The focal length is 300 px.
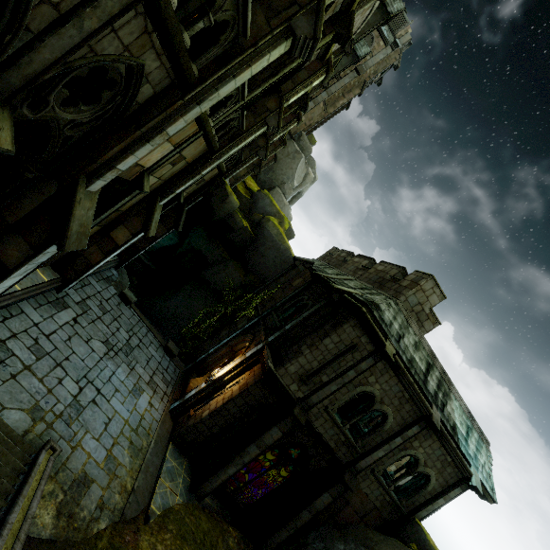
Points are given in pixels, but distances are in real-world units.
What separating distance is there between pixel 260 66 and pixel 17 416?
1071 centimetres

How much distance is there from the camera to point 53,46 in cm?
349

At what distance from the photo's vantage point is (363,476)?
43.6 feet

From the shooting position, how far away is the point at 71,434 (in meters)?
8.95

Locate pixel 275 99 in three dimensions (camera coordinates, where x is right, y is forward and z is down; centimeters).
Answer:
(-2, 1186, -684)

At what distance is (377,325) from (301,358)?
3.30 m

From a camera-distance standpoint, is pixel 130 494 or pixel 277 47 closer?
pixel 277 47

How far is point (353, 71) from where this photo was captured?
3160 cm

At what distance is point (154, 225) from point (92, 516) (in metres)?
9.72

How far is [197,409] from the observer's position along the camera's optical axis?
13476 millimetres

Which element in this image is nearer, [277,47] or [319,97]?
[277,47]

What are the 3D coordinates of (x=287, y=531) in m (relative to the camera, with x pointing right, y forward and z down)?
(0.48, 12.45, 10.54)

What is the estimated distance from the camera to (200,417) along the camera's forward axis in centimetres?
1258

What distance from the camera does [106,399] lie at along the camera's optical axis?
11044 mm

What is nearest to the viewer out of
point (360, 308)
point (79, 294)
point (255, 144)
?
point (360, 308)

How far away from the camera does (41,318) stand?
1062 cm

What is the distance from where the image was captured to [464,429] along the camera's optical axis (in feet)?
47.2

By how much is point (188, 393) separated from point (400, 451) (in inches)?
387

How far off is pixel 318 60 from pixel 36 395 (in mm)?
15047

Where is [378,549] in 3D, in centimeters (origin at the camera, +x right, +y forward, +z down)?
(397, 1187, 1064)

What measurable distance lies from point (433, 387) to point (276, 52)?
1387cm

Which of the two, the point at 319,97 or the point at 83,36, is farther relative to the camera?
the point at 319,97

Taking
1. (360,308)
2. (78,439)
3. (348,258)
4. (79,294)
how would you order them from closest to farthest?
(78,439)
(360,308)
(79,294)
(348,258)
